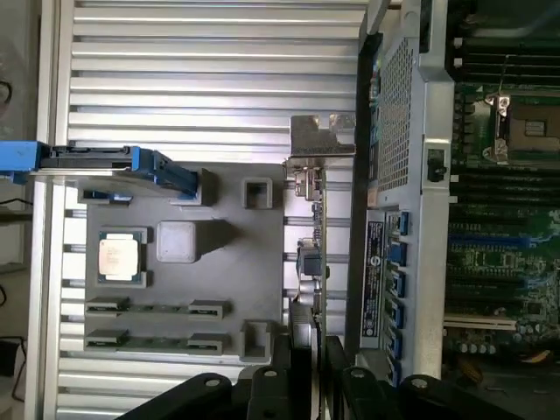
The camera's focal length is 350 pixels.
Which of the two, the gpu seen at x=312, y=255 or point x=357, y=134, is further from the camera? Format: JSON

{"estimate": "point x=357, y=134"}

Can you tell how far the case wall seen at x=385, y=219 is from the camera? I need it in millimeters. Roughly is fine. Format: JSON

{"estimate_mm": 353}

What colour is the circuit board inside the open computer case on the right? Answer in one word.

green

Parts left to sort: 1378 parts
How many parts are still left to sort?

1378 parts

Now find how far the case wall seen at x=385, y=219 is from the gpu seen at x=312, y=255. I need it in millimeters. Roughly is fine. Format: JSON

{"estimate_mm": 235}

Would you say point x=302, y=204 lies more than 200 mm from where the camera is? Format: JSON

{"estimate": true}

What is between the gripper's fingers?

a computer expansion card

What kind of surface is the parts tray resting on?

a slatted metal surface

